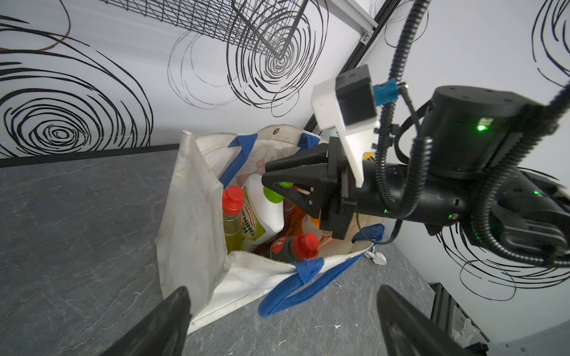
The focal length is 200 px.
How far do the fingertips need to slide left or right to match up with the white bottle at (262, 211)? Left: 2.7 cm.
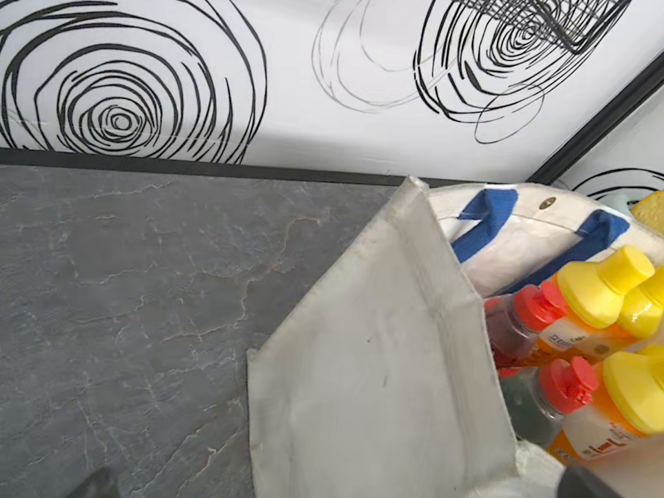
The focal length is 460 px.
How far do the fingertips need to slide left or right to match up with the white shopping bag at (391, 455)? Right: 2.8 cm.
